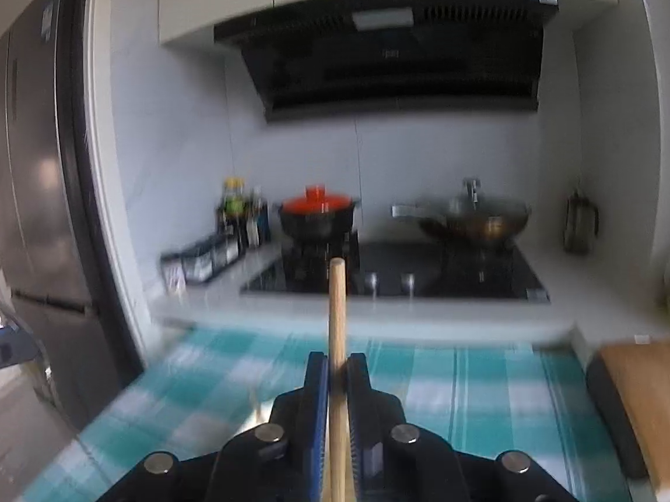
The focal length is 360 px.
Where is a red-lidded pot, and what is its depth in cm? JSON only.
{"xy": [313, 218], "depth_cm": 93.3}
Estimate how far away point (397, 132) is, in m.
1.113
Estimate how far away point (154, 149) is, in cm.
88.0
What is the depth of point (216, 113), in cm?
115.2
